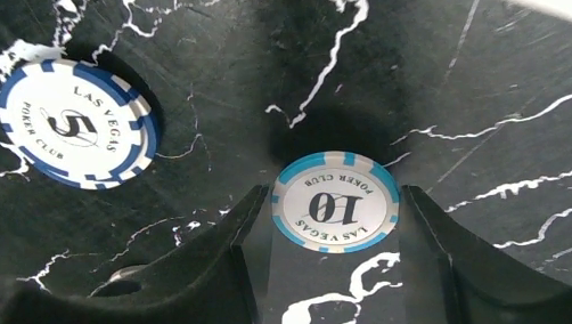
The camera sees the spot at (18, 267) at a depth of 20.7 cm.
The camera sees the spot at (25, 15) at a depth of 14.0 cm.
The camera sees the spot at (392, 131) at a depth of 14.9 cm.
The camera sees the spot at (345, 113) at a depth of 14.7 cm.
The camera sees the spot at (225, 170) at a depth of 16.6 cm.
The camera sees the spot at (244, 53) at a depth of 13.9 cm.
